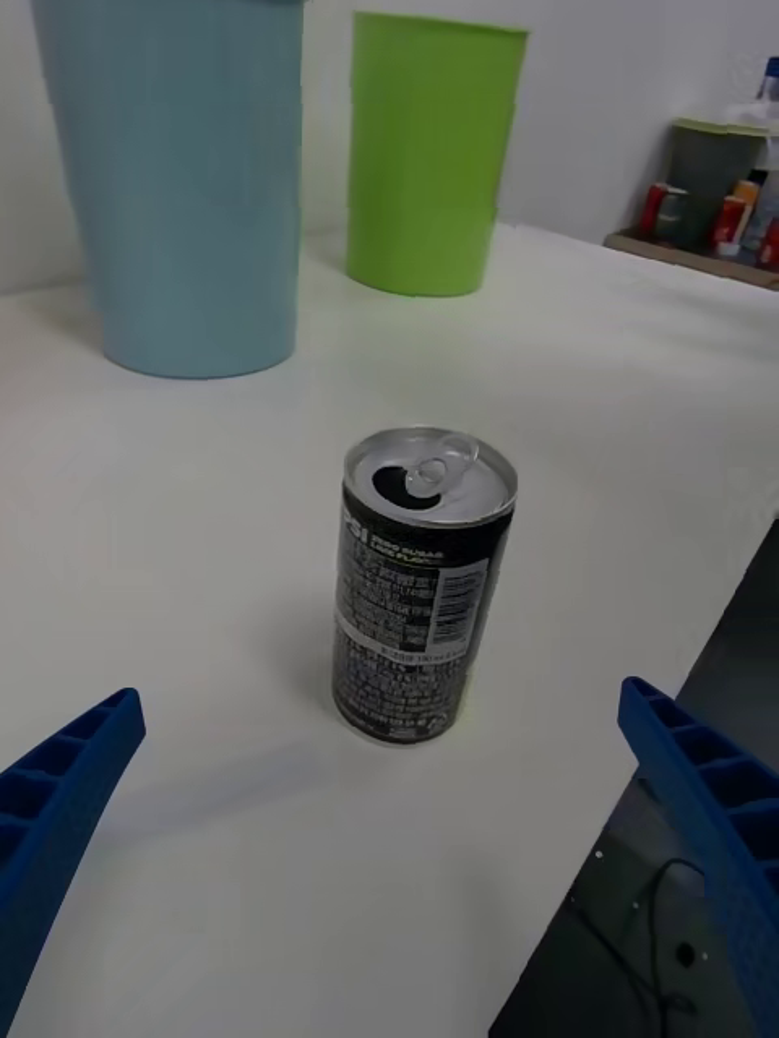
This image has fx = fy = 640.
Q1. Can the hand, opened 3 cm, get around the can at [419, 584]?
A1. no

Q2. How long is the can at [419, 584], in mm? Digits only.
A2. 111

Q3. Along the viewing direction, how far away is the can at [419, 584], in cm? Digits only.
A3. 18.3

